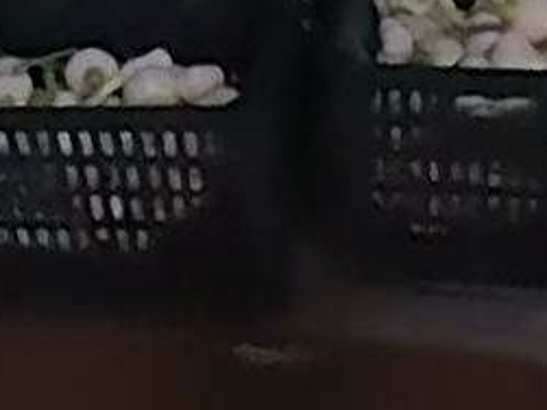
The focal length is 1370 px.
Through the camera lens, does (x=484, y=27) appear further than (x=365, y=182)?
Yes

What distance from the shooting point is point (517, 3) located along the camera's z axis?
1.327 metres

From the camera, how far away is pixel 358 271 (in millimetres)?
1209

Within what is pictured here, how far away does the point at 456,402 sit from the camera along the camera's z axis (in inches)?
43.89

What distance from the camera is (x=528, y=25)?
1313 mm

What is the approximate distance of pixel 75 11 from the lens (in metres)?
1.338

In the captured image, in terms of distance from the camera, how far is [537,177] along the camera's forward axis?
119.8 centimetres

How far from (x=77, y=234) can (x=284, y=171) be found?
19.8 centimetres

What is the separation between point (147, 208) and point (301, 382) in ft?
0.659

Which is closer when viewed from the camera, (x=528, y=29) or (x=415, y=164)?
(x=415, y=164)

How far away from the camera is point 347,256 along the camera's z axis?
3.951 ft

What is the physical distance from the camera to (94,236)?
1214mm

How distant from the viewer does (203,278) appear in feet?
3.955

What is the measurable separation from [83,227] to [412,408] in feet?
1.072

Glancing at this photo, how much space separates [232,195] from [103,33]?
27.6 centimetres

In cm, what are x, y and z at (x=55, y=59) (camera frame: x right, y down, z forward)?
(-21.1, -14.0, 132.0)

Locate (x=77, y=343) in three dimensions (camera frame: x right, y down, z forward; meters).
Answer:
(-0.171, 0.120, 1.194)

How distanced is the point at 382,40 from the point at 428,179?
0.682 feet

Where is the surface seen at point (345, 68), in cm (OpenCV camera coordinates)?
(6.0, -11.4, 114.0)

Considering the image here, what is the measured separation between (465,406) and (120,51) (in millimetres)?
506

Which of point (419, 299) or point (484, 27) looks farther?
point (484, 27)
